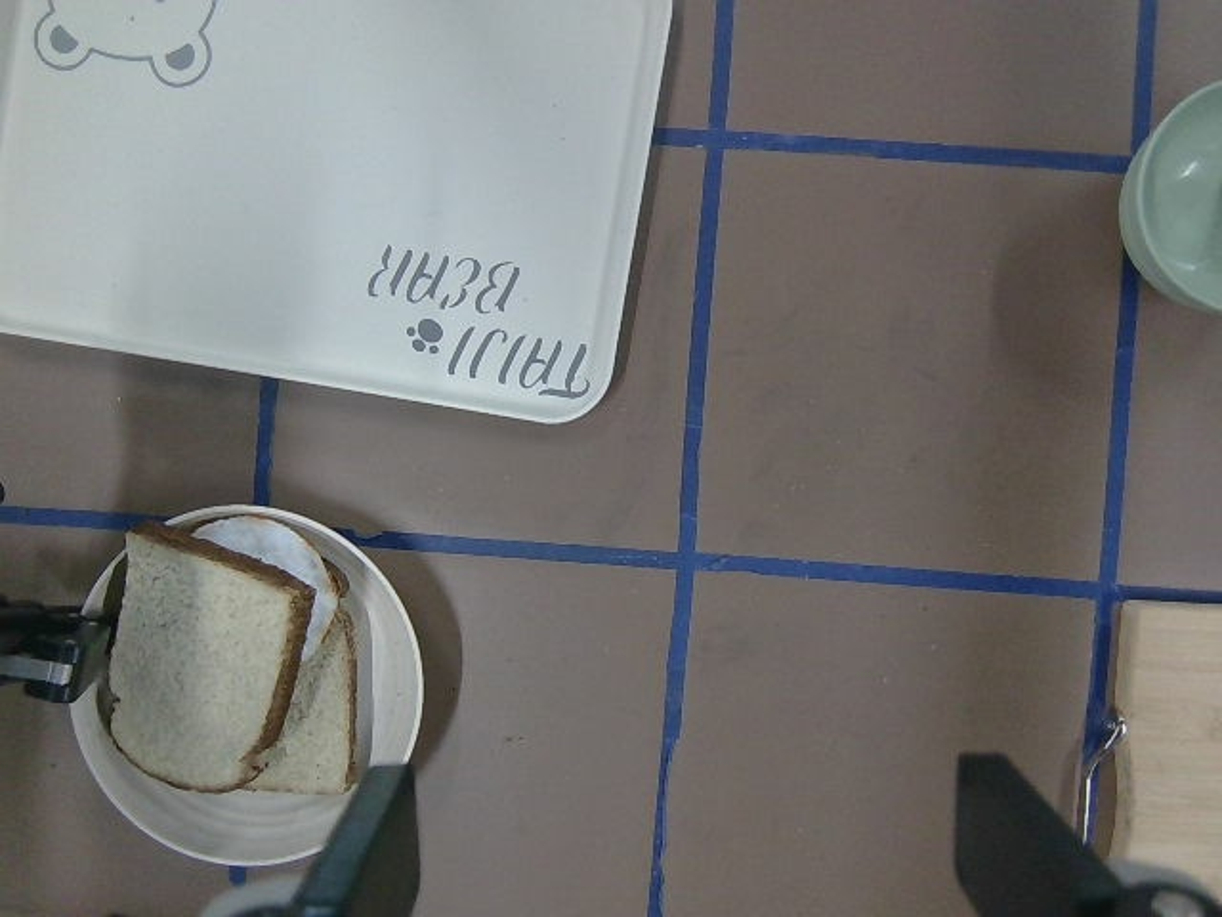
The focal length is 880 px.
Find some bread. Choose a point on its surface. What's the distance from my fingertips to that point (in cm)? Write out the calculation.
Where the fingertips would meet: pixel (682, 784), depth ≈ 16.0 cm
Bread: pixel (210, 639), depth ≈ 46.5 cm
Ahead = object depth - fingertip depth = 46.5 - 16.0 = 30.5 cm
Right of the fingertips ≈ -22.7 cm
Down from the fingertips ≈ 3.8 cm
Straight-line distance = sqrt(ahead^2 + right^2 + down^2) = sqrt(30.5^2 + (-22.7)^2 + 3.8^2) = 38.2 cm
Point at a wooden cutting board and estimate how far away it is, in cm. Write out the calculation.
Pixel: (1169, 658)
Opposite edges: (1166, 604), (1166, 866)
Span in the image = 866 - 604 = 262 px
True span ≈ 14.4 cm
Distance from the camera = focal length * true span / span in the image = 880 * 14.4 / 262 = 48.4 cm
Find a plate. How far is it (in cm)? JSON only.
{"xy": [235, 830], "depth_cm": 50.4}
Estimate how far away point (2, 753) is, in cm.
51.9
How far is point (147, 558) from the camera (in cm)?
46.6
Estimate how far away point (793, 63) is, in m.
0.50
